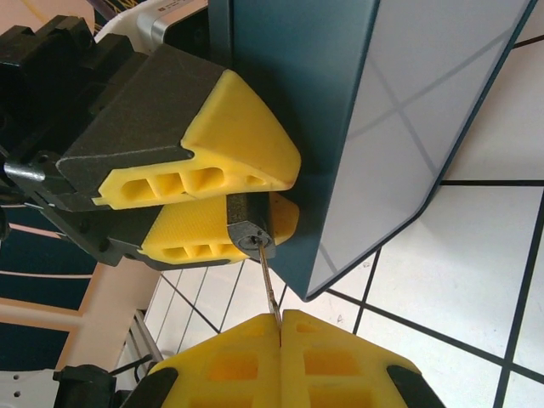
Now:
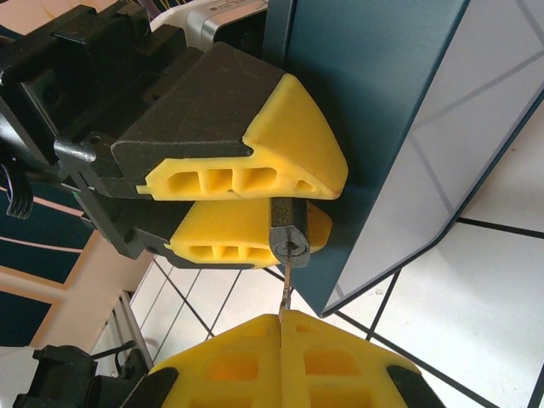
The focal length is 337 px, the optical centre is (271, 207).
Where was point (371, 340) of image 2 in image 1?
[364, 311]
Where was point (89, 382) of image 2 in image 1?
[110, 397]
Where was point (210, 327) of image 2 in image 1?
[219, 329]
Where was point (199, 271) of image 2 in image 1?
[203, 277]
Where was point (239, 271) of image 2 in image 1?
[239, 270]
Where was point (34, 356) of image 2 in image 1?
[54, 378]
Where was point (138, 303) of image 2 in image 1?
[152, 319]
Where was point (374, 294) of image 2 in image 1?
[362, 268]
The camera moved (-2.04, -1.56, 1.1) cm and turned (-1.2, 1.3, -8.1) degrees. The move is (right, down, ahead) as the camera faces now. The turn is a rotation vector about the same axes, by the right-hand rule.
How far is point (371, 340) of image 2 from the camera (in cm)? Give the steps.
In image 1: (364, 311)
Lens distortion: small
Without the rotation = (364, 311) rotated by (1.2, -1.3, 8.1) degrees = (340, 314)
Shift in x = 340 − 371 = -31 px
Pixels from centre = 340 − 271 = 69 px
Depth = (focal length × move right − pixels from centre × move ahead) / shift = (337 × (-2.04) − 69 × 1.1) / (-31) = (-687.48 − 75.9) / (-31) = -763.38 / (-31) = 24.6 cm
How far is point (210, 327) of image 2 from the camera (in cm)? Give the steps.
In image 1: (219, 329)
Lens distortion: small
Without the rotation = (219, 329) rotated by (1.2, -1.3, 8.1) degrees = (195, 313)
Shift in x = 195 − 210 = -15 px
Pixels from centre = 195 − 271 = -76 px
Depth = (focal length × move right − pixels from centre × move ahead) / shift = (337 × (-2.04) − (-76) × 1.1) / (-15) = (-687.48 − (-83.6)) / (-15) = -603.88 / (-15) = 40.3 cm
